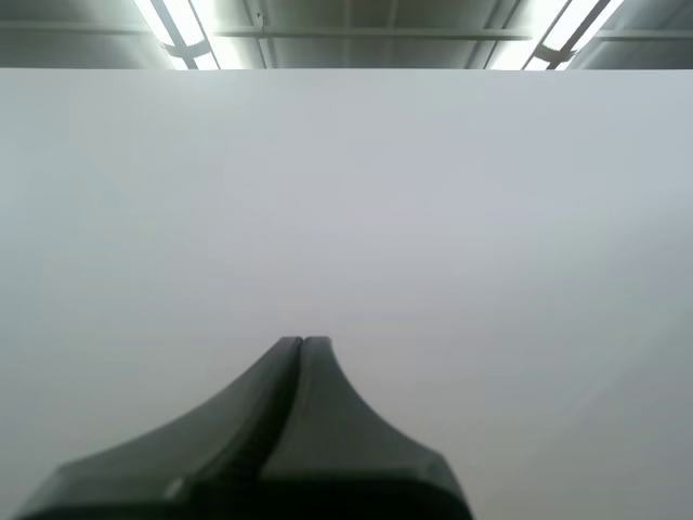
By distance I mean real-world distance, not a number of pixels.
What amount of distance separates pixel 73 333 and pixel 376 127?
18.21 inches

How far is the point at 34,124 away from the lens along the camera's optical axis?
525 millimetres

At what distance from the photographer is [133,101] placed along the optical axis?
53.0cm

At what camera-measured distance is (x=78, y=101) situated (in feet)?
1.729

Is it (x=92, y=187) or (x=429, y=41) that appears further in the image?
(x=429, y=41)

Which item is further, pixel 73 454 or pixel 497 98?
pixel 497 98

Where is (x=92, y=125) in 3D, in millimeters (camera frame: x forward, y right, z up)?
(526, -330, 169)

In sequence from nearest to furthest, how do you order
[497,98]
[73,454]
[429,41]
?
1. [73,454]
2. [497,98]
3. [429,41]

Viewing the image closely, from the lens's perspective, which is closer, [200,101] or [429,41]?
[200,101]

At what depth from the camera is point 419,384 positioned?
20.45 inches

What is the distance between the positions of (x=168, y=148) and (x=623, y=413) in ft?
2.179

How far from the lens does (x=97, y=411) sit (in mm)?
503

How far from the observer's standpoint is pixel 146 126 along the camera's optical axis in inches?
21.03

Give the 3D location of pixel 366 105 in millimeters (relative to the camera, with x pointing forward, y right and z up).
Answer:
(558, 16, 203)

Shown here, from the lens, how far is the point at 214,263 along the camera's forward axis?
53.3cm

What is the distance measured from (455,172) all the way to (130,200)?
0.424 m

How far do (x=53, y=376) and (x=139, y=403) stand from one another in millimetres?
109

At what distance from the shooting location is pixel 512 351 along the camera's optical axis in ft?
1.733

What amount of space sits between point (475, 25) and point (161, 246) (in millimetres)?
2146

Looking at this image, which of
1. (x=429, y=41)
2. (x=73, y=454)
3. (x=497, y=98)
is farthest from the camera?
(x=429, y=41)

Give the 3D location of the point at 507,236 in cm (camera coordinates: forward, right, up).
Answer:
(55.3, 20.1, 2.9)

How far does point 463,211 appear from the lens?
0.557 m

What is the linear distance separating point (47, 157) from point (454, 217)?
0.524 meters
